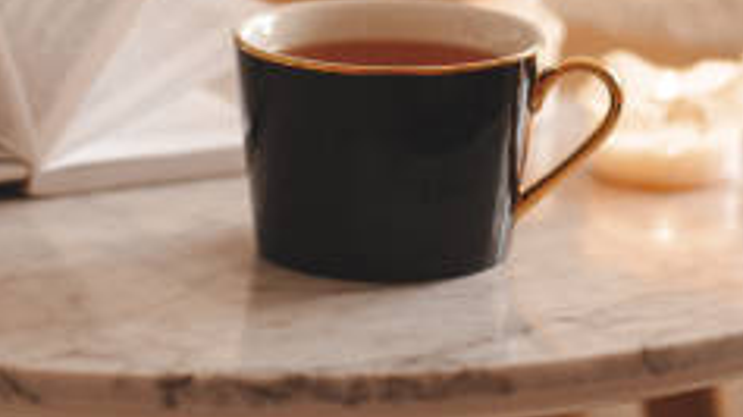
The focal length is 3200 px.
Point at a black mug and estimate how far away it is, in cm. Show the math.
Pixel: (396, 133)
Opposite edges: (246, 148), (619, 114)
Size in the image = sqrt((619 - 246)^2 + (148 - 114)^2) = 375 px
Real size ≈ 12.8 cm
Depth = focal length * real size / size in the image = 3200 * 12.8 / 375 = 109.2 cm
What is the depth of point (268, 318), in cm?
106.5
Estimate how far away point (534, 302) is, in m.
1.077
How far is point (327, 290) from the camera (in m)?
1.088
